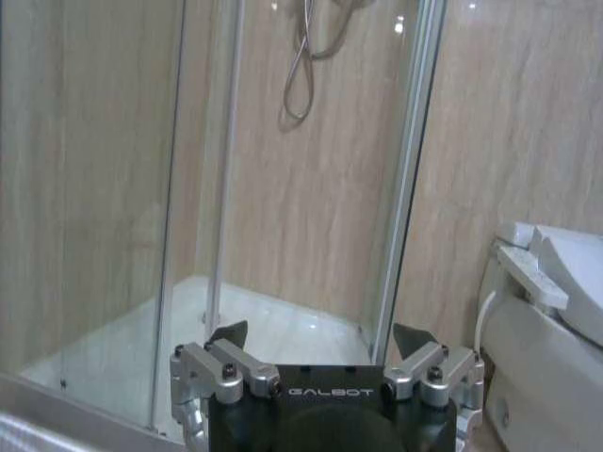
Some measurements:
How far is the surface at (501, 137) from the surface at (528, 335)? Round it. Tell me briefly.
Best guess: 60 centimetres.
Pick the farther one: the surface at (554, 201) or the surface at (20, 90). Answer in a sentence.
The surface at (554, 201) sits farther back.
Tell me the distance from the viewpoint to the surface at (501, 137). Round it. Tell me briefly.
Somewhere near 122 centimetres.
In terms of distance to the camera, which is greater: the surface at (347, 234) or the surface at (528, 335)? Tell me briefly.
The surface at (347, 234), by depth.
For the surface at (272, 167) and the surface at (420, 104), which is farther from the camera? Tell me briefly.
Farther: the surface at (272, 167)
